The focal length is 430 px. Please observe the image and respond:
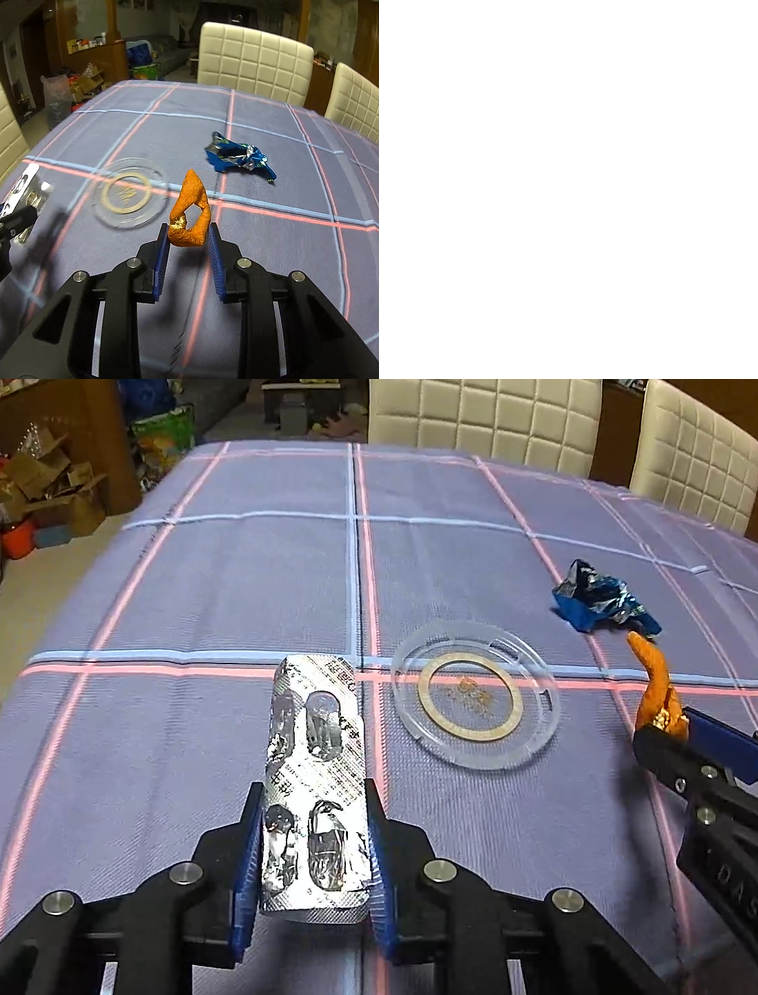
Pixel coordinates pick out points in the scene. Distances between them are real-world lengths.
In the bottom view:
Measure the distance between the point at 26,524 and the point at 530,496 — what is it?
227.7 cm

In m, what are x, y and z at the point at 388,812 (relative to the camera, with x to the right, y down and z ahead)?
(0.005, 0.051, 0.168)

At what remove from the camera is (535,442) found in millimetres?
582

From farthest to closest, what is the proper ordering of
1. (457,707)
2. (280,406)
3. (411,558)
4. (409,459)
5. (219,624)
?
1. (280,406)
2. (409,459)
3. (411,558)
4. (219,624)
5. (457,707)

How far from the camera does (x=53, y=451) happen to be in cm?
133.4

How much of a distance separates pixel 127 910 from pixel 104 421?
227.6cm

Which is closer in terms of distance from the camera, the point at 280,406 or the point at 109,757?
the point at 109,757

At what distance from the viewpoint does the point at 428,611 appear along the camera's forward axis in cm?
25.3

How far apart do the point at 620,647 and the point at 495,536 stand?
13.8 centimetres

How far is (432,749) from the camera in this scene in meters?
0.190

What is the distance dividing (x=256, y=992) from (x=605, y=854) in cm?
15.5

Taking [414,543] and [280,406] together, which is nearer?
[414,543]

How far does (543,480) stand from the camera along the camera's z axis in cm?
44.9

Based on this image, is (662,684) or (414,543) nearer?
(662,684)

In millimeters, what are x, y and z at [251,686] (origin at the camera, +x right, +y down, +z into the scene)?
(-62, 0, 202)

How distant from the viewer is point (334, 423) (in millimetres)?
2736

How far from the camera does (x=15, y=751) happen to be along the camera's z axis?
156mm

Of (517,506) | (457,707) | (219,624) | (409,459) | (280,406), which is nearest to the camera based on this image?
(457,707)

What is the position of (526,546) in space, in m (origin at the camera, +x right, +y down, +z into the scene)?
(0.126, -0.115, 0.325)

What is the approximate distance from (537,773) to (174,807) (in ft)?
0.532

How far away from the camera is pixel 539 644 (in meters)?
0.246

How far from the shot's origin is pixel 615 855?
162mm

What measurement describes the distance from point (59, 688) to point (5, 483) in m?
2.156
